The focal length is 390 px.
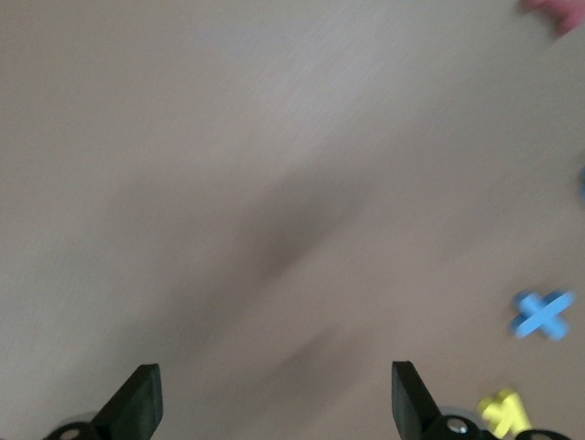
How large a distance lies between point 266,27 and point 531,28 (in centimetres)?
14.1

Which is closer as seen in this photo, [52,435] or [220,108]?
[52,435]

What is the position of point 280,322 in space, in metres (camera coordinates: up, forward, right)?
(-0.059, 0.224, -0.007)

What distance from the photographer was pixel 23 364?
0.218 metres

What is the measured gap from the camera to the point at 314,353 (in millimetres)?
229

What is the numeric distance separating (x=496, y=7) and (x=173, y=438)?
0.302 metres

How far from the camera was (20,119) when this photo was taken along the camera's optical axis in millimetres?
197

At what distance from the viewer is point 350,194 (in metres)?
0.214

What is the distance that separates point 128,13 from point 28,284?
14.9 cm

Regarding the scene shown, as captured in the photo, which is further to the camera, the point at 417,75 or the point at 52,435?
the point at 417,75

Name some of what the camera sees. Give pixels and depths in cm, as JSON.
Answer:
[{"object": "blue plus", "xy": [542, 313], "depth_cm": 22.7}]

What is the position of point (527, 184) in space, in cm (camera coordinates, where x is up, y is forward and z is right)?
(2.1, 22.0, 13.5)

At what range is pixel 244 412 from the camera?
23.2 cm

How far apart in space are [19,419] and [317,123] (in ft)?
0.772

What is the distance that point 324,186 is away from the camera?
21.3cm

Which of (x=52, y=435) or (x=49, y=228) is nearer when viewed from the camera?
(x=52, y=435)

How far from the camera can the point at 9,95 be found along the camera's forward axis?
0.639 ft

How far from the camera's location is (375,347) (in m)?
0.231
